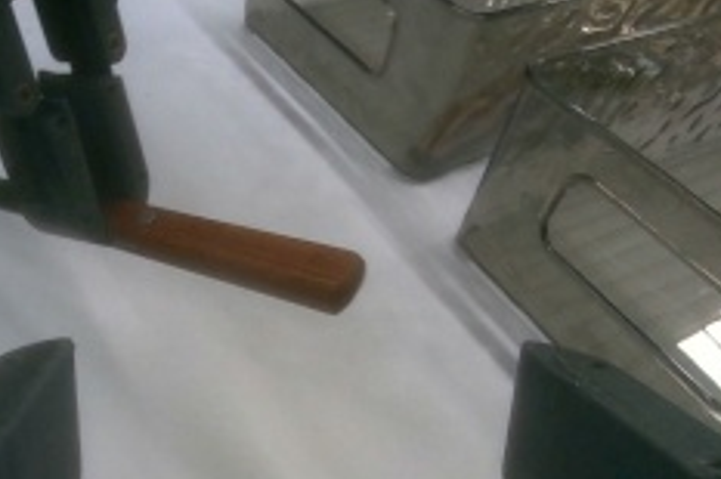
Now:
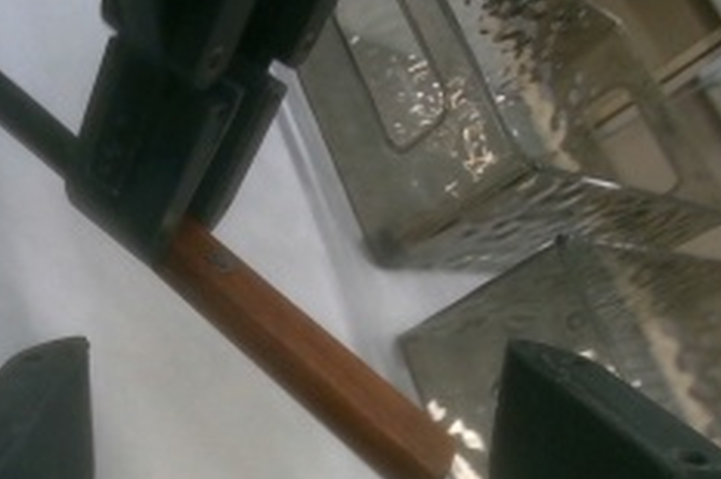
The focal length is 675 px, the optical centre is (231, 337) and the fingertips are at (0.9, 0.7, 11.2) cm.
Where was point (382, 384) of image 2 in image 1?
[287, 241]
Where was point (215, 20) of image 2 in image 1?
out of view
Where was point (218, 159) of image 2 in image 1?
[93, 151]
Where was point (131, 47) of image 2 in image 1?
out of view
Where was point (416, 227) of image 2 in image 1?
[431, 132]
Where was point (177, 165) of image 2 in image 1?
[57, 168]
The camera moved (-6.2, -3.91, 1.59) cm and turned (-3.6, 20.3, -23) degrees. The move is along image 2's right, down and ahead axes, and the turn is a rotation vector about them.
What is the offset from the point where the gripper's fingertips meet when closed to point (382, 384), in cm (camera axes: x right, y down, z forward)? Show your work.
Same point in image 1: (287, 241)
Lens distortion: small
With the camera's turn undone = (287, 241) rotated by (3.6, -20.3, 23) degrees = (93, 177)
Parallax in x = 93 − 382 = -289 px
Pixels from centre = 93 − 231 = -138 px
Depth = (focal length × move right − pixels from centre × move ahead) / parallax = (675 × (-6.2) − (-138) × 1.59) / (-289) = (-4185 − (-219.42)) / (-289) = -3965.58 / (-289) = 13.7 cm
Right of the camera = (x − centre x) × depth / focal length = (382 − 231) × 13.7 / 675 = 3.1 cm
Down from the camera = (y − centre y) × depth / focal length = (384 − 337) × 13.7 / 675 = 1.0 cm
Offset = (right, down, depth) − fingertips = (3.1, 1.0, 13.7) − (0.9, 0.7, 11.2) = (2.2, 0.3, 2.5) cm
Between the fingers? no
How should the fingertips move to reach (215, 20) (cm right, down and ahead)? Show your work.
Same point in image 1: out of view, so can't triangulate
Depth ≈ 9.5 cm
Right of the camera = (x − centre x) × depth / focal length = (215 − 231) × 9.5 / 675 = -0.2 cm
Down from the camera = (y − centre y) × depth / focal length = (20 − 337) × 9.5 / 675 = -4.5 cm
Offset = (right, down, depth) − fingertips = (-0.2, -4.5, 9.5) − (0.9, 0.7, 11.2) = (-1.1, -5.2, -1.7) cm
Between the fingers? no
